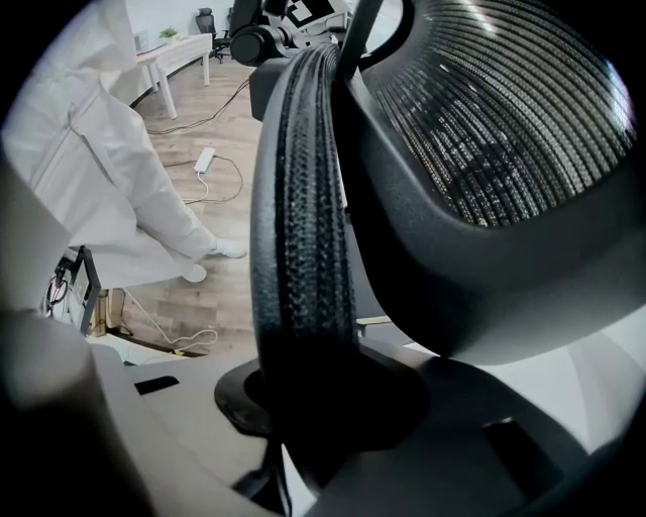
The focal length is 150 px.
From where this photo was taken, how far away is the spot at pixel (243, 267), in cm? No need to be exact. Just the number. 88
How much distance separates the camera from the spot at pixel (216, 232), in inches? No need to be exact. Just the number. 33
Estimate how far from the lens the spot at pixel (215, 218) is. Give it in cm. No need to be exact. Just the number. 86
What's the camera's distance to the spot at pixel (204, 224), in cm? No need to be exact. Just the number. 83
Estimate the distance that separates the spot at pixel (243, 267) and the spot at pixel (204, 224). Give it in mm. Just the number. 391
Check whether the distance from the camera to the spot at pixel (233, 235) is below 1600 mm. yes
